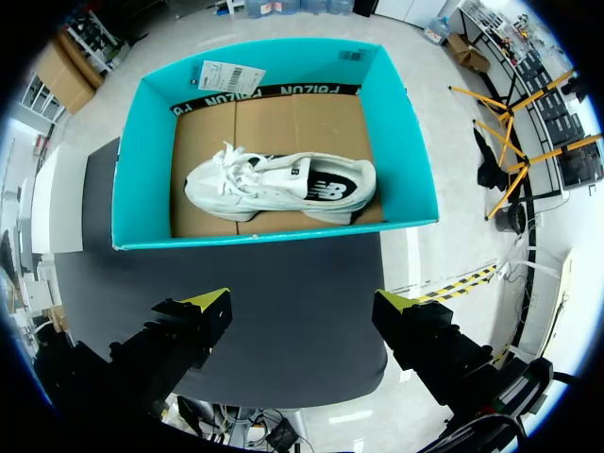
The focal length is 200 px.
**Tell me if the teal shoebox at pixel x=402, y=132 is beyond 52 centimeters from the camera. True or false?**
false

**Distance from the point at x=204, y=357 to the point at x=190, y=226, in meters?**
0.305 meters

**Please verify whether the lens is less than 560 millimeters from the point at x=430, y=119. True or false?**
false

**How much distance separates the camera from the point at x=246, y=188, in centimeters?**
23.7 centimeters

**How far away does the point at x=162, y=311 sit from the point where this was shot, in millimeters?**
60 millimeters

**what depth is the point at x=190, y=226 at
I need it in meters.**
0.321 meters

